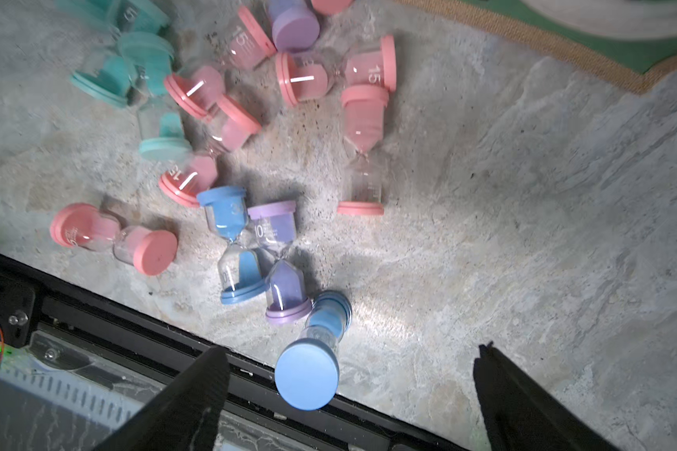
> Is the purple hourglass @ 271,228 farther left than the robot hand?
yep
> In the camera image, which side of the gripper is the blue hourglass @ 317,343 on: left or right?
left
> Relative to the blue hourglass @ 317,343, is the purple hourglass @ 271,228 up or down in the image?
up
